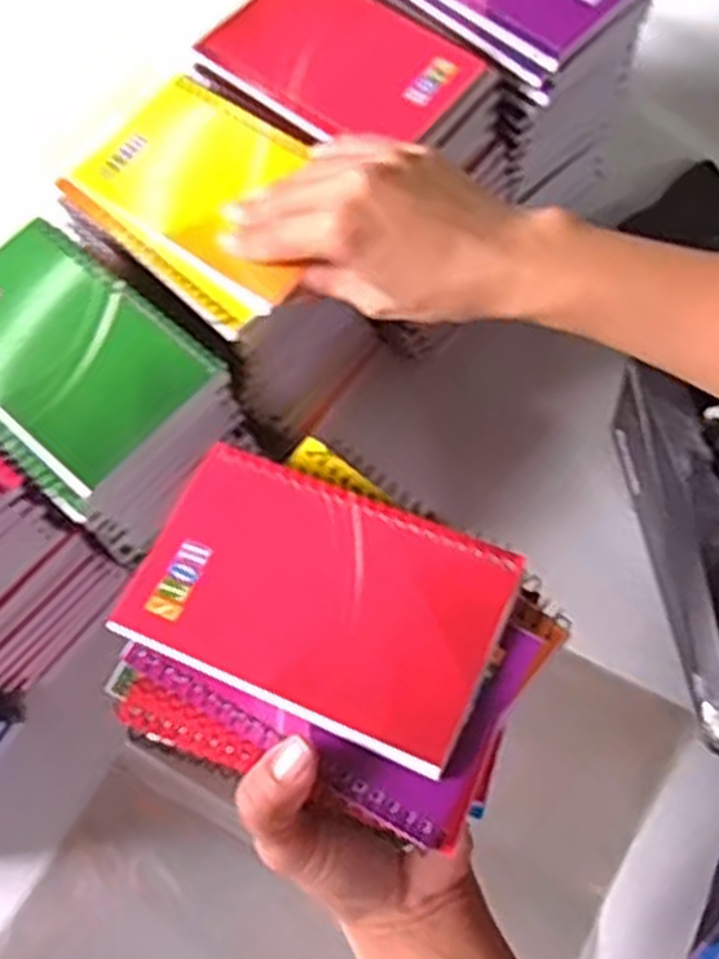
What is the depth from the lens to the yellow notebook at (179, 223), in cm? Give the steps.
Opposite edges: (107, 132), (292, 293)
Physical size across the line of sight ≈ 11.9 cm
Size in pixels = √((292 - 107)² + (293 - 132)²) = 245 px
Focal length ≈ 960 px
Depth = focal length × physical size / size in pixels = 960 × 11.9 / 245 = 46.6 cm
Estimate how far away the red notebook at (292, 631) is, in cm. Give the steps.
Opposite edges: (165, 524), (486, 672)
Physical size across the line of sight ≈ 12.9 cm
Size in pixels = √((486 - 165)² + (672 - 524)²) = 353 px
Depth = focal length × physical size / size in pixels = 960 × 12.9 / 353 = 35.1 cm
